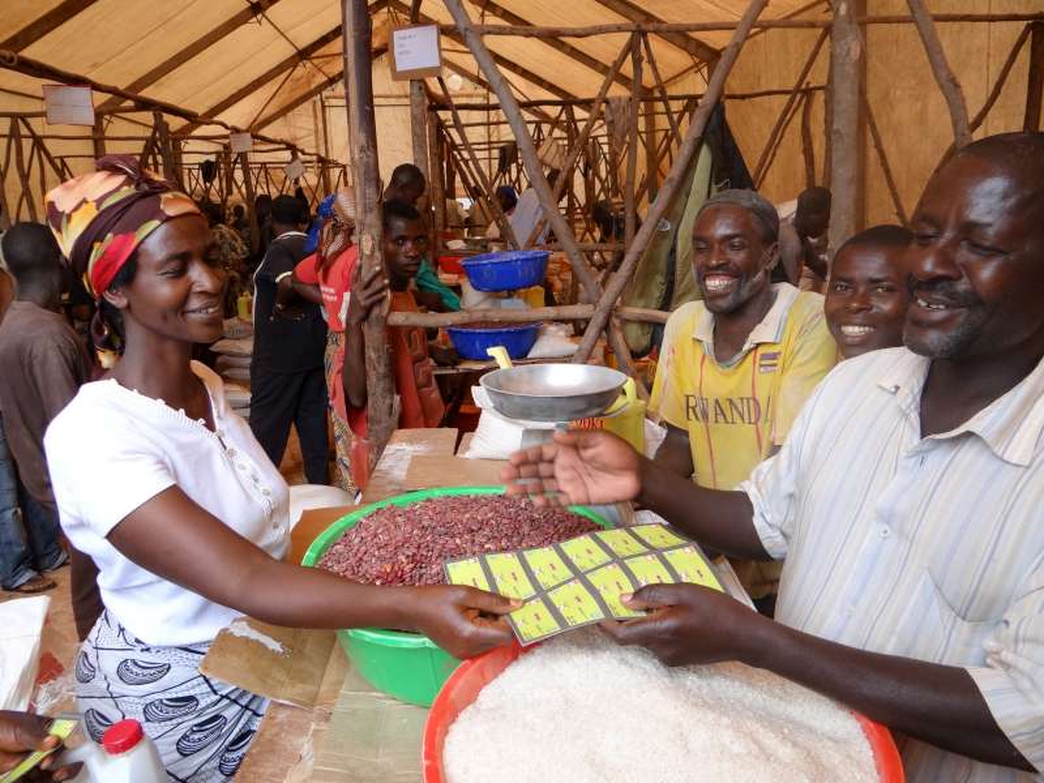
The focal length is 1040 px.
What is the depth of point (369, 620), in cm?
155.2
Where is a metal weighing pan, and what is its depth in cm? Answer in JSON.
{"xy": [552, 390], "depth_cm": 192.6}
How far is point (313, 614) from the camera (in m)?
1.581
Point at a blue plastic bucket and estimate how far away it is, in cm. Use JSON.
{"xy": [506, 270], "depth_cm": 404.8}
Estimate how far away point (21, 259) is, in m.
3.540
